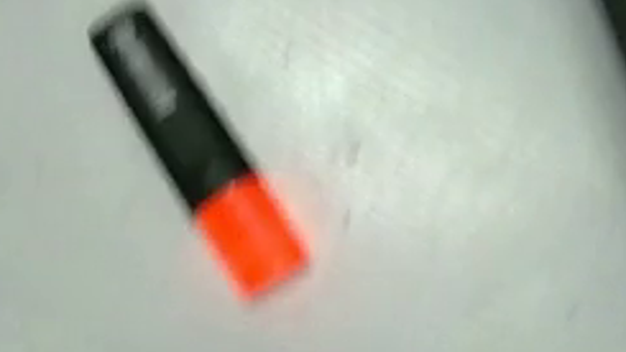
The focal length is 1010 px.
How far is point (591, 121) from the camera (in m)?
0.334
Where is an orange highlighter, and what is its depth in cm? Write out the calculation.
Position in the image: (238, 215)
Edges: (111, 12), (280, 283)
Size in pixels = √((280 − 111)² + (283 − 12)²) = 319 px
Real size ≈ 10.8 cm
Depth = focal length × real size ÷ size in pixels = 1010 × 10.8 ÷ 319 = 34.2 cm
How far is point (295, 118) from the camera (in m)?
0.342
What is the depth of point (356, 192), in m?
0.340
